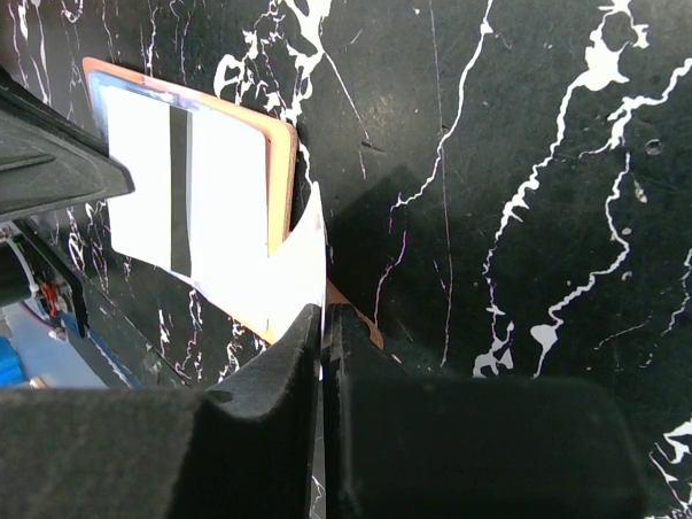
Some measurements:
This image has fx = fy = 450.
Straight-line distance, the surface at x=559, y=18 to the surface at x=434, y=255: 0.07 metres.
The photo places the surface at x=559, y=18 at a depth of 0.10 metres.
The surface at x=438, y=12 sits 0.12 metres from the camera.
